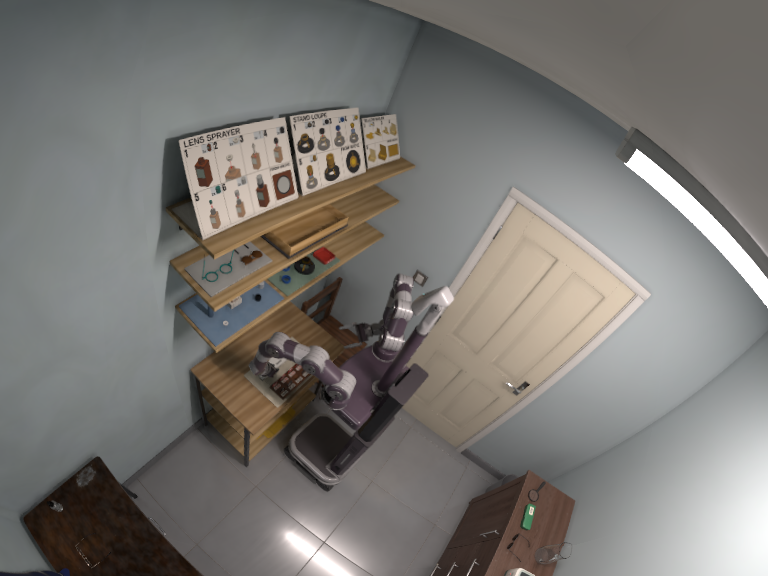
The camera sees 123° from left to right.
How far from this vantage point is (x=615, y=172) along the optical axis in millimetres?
1325

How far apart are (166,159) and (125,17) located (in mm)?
462

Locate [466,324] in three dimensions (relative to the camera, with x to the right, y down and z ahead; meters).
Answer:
(0.514, 0.227, 2.183)

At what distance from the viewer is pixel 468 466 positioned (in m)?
2.73

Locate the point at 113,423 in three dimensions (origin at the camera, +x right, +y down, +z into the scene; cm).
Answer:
(-132.2, 66.2, 131.1)

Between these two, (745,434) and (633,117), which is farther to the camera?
(745,434)

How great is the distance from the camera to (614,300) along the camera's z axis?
62.54 inches

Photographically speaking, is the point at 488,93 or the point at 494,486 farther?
the point at 494,486

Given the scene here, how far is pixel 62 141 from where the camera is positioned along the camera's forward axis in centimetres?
55.3

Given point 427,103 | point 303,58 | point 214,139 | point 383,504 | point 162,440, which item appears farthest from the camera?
point 383,504

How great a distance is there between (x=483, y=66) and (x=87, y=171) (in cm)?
162.3

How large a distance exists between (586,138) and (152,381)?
7.661ft

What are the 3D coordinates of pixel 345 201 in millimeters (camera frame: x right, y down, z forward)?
(-199, -447, 1807)

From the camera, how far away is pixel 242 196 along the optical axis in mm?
1048

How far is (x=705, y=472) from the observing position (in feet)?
3.42

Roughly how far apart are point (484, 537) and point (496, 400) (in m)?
0.95

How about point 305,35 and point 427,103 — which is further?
point 427,103

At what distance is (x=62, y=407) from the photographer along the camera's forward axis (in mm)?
953

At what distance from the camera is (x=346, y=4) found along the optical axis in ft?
3.32

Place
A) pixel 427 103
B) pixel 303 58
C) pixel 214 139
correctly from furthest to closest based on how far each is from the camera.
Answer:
pixel 427 103 > pixel 303 58 > pixel 214 139

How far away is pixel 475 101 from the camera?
1.52 m

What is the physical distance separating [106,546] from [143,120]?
1.73m

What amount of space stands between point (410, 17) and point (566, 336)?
73.26 inches
